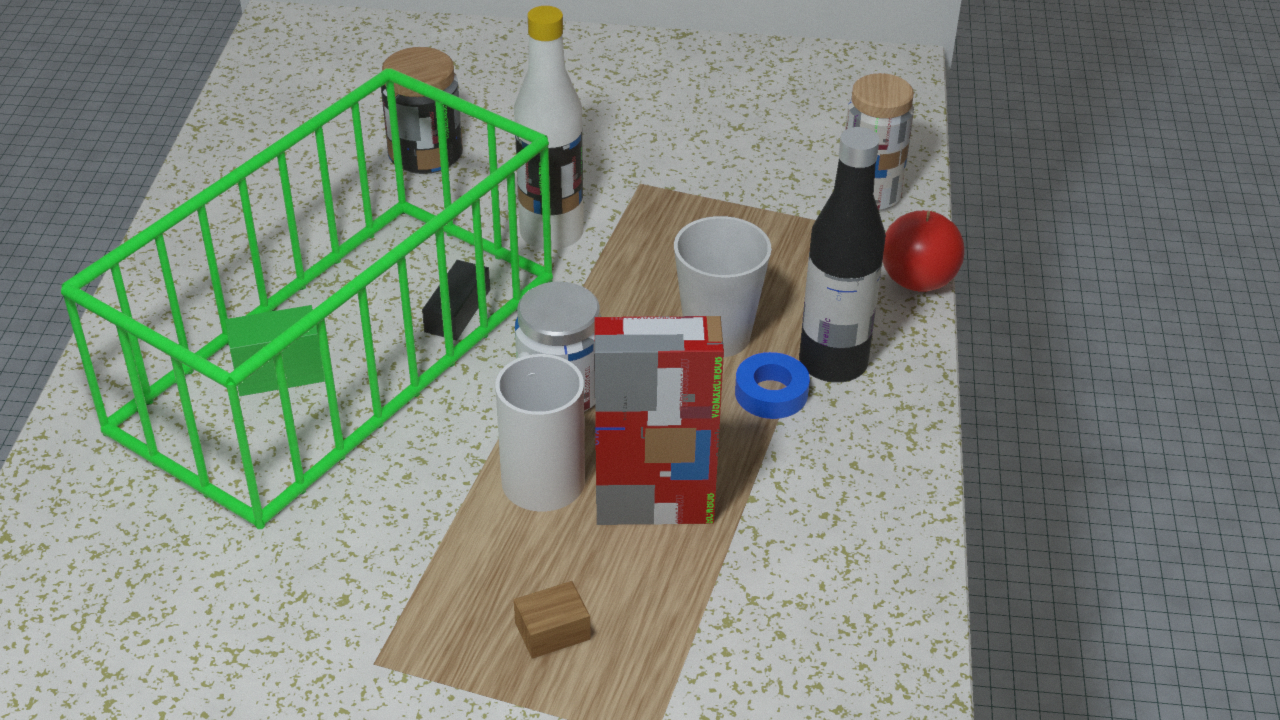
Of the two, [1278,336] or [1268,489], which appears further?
[1278,336]

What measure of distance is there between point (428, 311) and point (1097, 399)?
4.957 feet

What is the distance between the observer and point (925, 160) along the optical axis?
1.692 meters

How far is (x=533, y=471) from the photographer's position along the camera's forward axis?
131.1cm

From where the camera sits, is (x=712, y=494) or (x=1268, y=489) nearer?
(x=712, y=494)

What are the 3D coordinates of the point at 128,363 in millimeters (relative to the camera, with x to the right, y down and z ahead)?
(-388, 3, 1297)

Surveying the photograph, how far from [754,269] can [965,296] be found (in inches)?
60.09

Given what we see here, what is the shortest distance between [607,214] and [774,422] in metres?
0.314

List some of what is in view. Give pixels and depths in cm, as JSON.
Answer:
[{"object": "box", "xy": [657, 418], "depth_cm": 125.3}]

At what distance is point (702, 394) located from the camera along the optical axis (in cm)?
123.8

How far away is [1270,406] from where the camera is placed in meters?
2.675

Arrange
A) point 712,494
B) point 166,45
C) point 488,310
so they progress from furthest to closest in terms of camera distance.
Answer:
point 166,45, point 488,310, point 712,494

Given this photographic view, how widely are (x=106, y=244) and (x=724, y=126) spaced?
1572 millimetres

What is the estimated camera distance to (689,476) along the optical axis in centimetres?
129.5

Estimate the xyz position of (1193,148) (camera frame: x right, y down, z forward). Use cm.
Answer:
(103.1, -39.4, 318.5)

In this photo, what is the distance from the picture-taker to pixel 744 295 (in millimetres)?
1421

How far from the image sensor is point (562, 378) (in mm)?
1325

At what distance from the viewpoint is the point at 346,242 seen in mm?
1567
